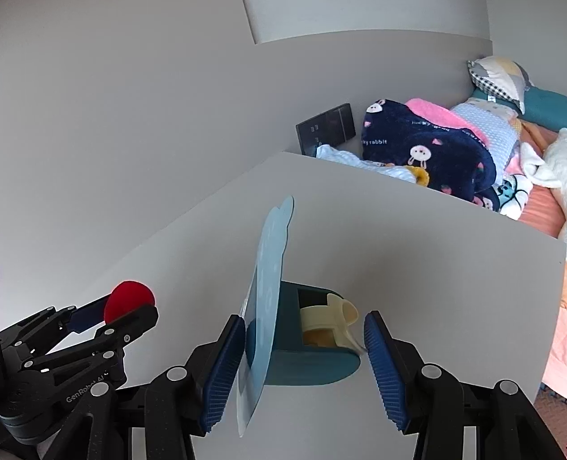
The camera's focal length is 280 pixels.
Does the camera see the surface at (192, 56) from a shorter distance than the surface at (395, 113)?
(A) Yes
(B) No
A

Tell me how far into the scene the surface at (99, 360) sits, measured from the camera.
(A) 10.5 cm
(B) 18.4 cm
A

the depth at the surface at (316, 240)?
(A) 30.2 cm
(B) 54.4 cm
A

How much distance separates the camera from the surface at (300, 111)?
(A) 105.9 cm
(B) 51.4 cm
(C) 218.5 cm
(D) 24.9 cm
B

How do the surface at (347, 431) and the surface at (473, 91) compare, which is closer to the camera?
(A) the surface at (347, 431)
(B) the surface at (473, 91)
A

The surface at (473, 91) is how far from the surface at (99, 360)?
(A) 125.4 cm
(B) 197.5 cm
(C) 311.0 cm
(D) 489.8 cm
B

